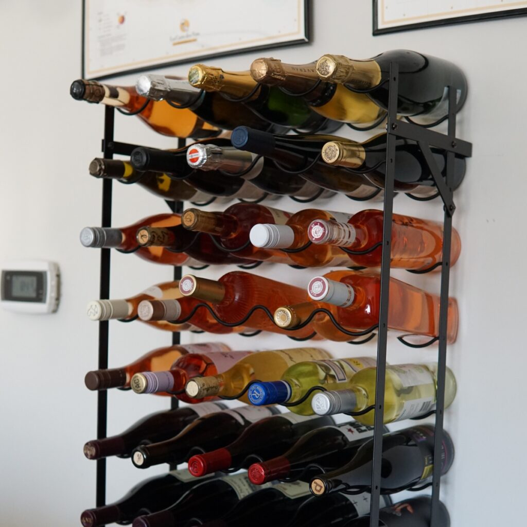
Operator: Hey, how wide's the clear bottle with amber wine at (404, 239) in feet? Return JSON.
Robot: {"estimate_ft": 0.3}
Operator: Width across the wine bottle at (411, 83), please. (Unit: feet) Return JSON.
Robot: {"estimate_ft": 0.3}
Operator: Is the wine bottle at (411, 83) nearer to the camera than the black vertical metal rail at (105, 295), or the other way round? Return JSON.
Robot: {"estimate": "wine bottle"}
